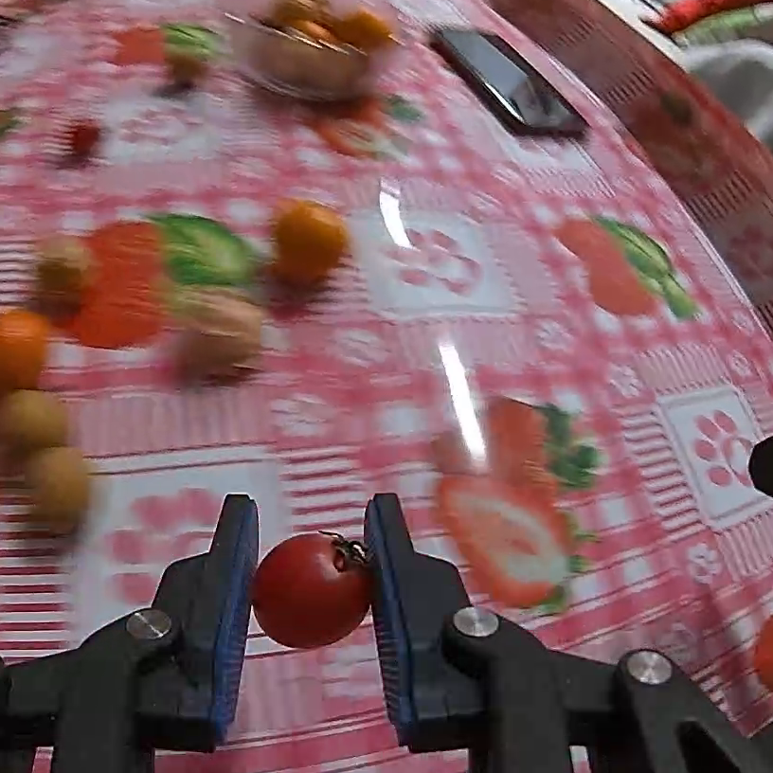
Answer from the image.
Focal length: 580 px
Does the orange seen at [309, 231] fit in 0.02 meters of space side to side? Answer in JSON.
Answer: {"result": false}
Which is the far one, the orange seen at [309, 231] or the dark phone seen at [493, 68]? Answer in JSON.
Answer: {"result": "dark phone"}
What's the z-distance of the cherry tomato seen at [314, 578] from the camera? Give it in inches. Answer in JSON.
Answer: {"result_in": 4.0}
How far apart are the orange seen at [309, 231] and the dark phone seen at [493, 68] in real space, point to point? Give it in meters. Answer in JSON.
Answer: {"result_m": 0.284}
